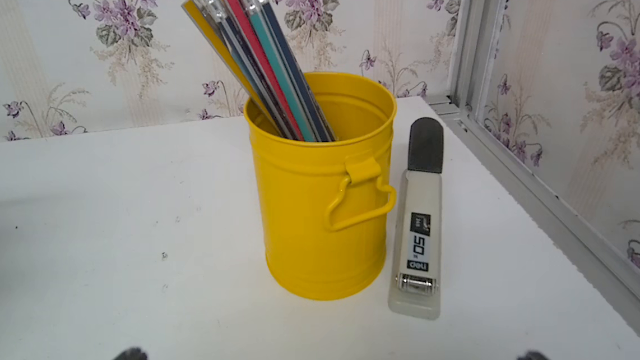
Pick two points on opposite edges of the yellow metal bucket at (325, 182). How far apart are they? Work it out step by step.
True size ≈ 8.1 cm
Edges: (258, 186), (390, 186)
Size in pixels = 390 - 258 = 132 px
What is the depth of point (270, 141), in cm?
20.6
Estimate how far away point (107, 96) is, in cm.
48.4
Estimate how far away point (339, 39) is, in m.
0.512
